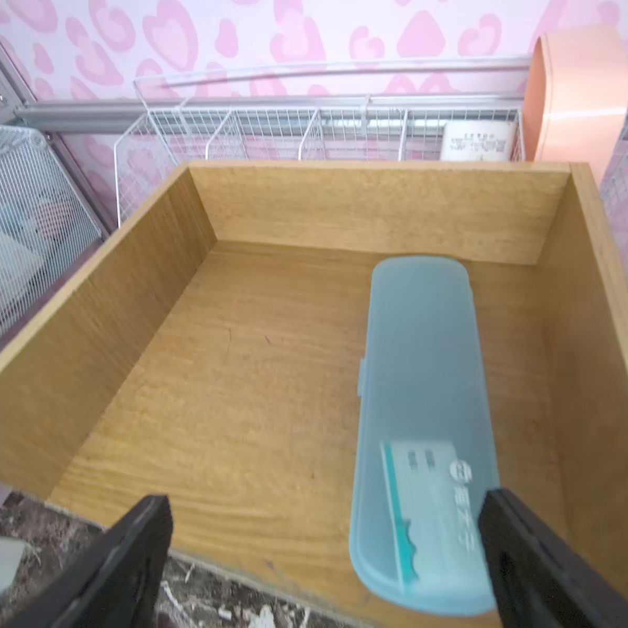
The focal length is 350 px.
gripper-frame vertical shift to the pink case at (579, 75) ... 11.7 centimetres up
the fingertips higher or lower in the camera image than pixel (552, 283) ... lower
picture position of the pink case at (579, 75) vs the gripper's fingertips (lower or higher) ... higher
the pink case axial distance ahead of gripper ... 21.4 centimetres
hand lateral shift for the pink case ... 16.6 centimetres to the right
